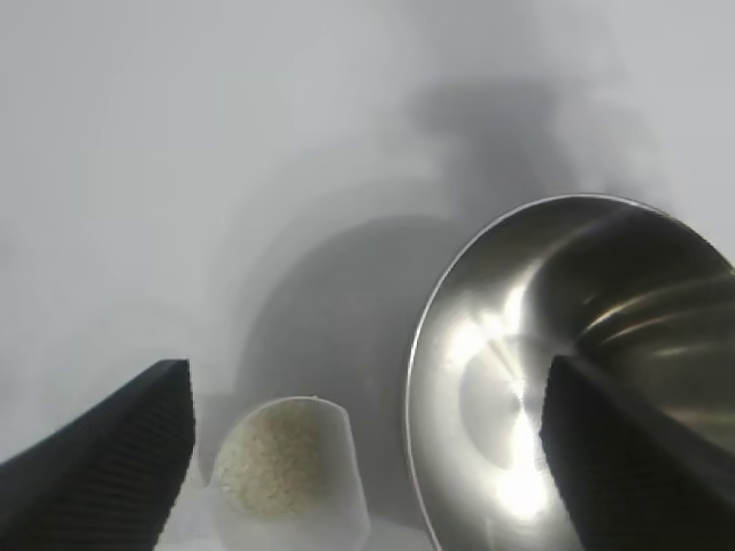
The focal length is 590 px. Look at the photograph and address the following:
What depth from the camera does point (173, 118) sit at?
340mm

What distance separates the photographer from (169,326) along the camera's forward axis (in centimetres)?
31.6

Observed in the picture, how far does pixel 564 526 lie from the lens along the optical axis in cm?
35.4

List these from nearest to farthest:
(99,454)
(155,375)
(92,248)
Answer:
(99,454) → (155,375) → (92,248)

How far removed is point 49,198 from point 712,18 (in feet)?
1.701

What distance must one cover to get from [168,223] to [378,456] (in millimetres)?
175

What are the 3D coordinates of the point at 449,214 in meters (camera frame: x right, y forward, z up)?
(0.049, 0.382, 0.030)

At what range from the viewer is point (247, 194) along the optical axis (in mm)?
344

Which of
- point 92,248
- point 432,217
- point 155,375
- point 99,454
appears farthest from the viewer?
point 432,217

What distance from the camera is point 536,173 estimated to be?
16.15 inches

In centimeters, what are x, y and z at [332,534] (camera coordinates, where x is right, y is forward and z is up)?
(-2.2, 31.5, -14.5)

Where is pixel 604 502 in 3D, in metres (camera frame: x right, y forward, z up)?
(0.038, 0.098, -0.040)

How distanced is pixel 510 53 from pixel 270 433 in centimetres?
30.6

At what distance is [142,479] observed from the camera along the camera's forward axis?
100 mm

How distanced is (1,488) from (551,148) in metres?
0.399

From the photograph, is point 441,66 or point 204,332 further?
point 441,66

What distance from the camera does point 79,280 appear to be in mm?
307

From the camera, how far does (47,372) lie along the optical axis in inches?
11.58

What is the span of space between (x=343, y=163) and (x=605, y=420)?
28.9 cm

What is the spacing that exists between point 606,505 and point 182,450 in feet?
0.255

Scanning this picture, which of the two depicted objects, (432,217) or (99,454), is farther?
(432,217)

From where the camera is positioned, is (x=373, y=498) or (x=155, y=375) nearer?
(x=155, y=375)

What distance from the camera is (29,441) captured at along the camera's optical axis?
0.939 feet
